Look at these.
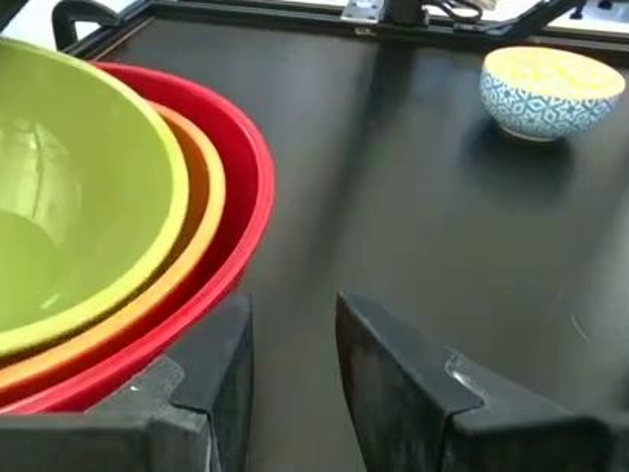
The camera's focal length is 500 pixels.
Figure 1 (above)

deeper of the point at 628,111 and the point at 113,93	The point at 628,111.
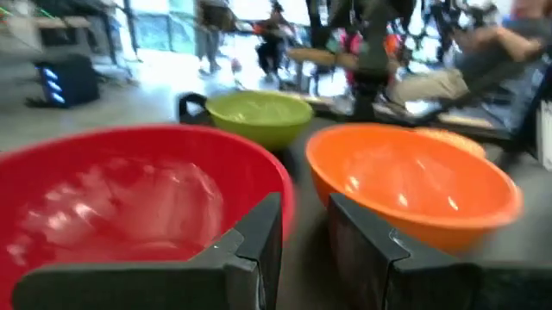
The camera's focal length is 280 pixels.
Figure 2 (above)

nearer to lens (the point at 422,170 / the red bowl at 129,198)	The red bowl at 129,198.
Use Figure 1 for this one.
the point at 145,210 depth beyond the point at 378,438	14 centimetres.
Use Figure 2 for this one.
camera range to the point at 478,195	32 centimetres.
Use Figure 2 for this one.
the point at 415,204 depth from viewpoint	37 centimetres.
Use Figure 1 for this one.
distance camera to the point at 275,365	27 centimetres.
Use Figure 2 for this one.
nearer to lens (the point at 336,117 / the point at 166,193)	The point at 166,193.
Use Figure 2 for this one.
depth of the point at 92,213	28 centimetres.
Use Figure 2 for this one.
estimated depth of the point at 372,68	65 centimetres.
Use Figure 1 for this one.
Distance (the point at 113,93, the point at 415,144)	31 centimetres.
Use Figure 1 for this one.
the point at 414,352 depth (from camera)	8 centimetres.
